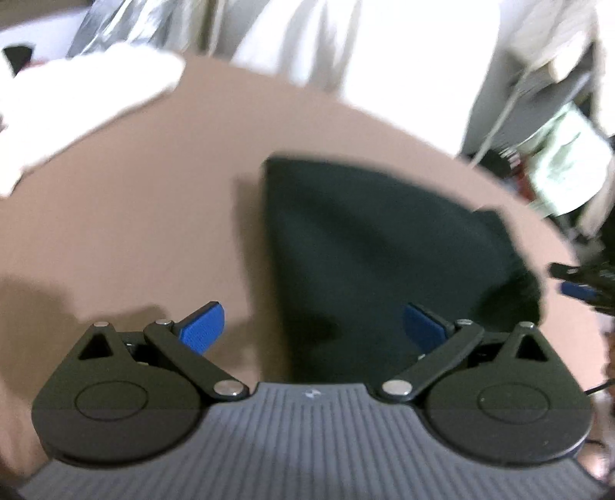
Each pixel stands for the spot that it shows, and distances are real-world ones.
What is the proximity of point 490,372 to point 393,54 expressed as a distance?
91.3 cm

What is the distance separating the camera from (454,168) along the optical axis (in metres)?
0.601

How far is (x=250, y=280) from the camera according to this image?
0.227 m

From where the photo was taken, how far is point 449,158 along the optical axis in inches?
25.26

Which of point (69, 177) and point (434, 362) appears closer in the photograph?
point (434, 362)

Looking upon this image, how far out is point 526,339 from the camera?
7.5 cm

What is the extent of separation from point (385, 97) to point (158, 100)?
0.669 m

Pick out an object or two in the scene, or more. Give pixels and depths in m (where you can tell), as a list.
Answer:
- brown table [154,230]: 0.223 m
- white cloth [77,115]
- dark garment [369,261]

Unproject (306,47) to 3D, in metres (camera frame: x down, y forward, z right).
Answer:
(-0.633, 0.749, -0.013)

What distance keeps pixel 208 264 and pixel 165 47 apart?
1.146 meters

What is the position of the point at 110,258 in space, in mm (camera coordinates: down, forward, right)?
(8, 191, -159)

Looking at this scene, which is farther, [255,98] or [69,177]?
[255,98]

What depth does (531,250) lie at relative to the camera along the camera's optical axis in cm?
49.0

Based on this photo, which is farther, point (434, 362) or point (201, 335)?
point (201, 335)

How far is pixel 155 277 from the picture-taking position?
0.646 ft

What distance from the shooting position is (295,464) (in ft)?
0.135

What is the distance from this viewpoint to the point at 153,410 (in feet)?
0.165
